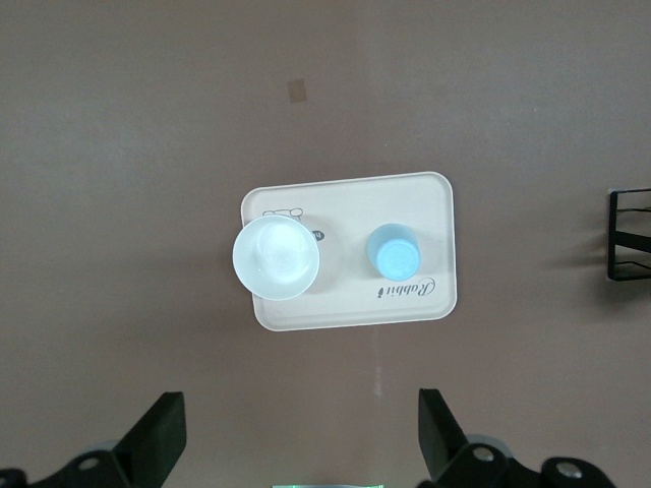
Edge to edge, the white bowl located at (275,249) spans 11.8 cm.
Comparing how far the white bowl located at (275,249) and the light blue cup located at (392,246) are from the camera, the nearer is the light blue cup.
The image puts the tray located at (342,210) at a depth of 57.8 cm.
A string stretched from the light blue cup located at (392,246) to the white bowl located at (275,249) would measure 17.7 cm.
